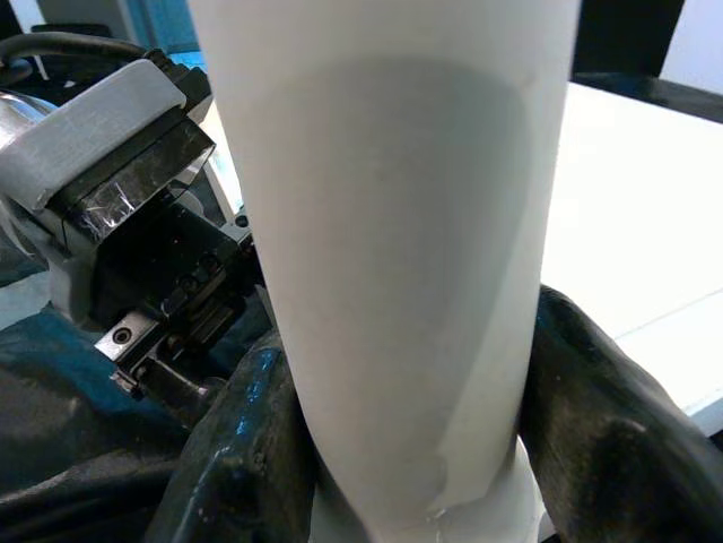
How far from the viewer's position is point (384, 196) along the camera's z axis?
51mm

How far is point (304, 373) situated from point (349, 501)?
0.076 feet

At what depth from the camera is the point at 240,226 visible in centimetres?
15.7

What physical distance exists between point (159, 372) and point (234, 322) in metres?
0.031

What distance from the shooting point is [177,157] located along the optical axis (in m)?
0.112

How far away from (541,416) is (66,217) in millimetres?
105

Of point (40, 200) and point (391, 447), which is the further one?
point (40, 200)

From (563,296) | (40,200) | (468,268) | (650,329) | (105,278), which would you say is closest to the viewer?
(468,268)

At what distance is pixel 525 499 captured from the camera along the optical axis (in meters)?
0.078

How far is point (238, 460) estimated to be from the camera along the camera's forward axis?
0.055 m

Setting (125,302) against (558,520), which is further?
(125,302)

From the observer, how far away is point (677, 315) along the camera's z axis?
0.677 ft

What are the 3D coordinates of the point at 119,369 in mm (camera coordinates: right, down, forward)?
(-75, 31, 141)

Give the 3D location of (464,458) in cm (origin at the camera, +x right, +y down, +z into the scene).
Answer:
(1.4, 2.7, 6.4)

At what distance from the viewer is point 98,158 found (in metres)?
0.103

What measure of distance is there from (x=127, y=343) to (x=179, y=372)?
0.018 m

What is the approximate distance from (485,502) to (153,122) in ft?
0.344

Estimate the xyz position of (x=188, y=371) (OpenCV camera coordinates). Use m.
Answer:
(-0.055, 0.033, 0.145)

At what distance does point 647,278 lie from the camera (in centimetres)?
23.8

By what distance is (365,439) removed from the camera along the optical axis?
6.1 cm

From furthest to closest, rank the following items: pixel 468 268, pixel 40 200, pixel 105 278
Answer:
1. pixel 105 278
2. pixel 40 200
3. pixel 468 268

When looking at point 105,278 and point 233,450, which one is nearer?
point 233,450

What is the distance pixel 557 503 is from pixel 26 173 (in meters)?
0.117
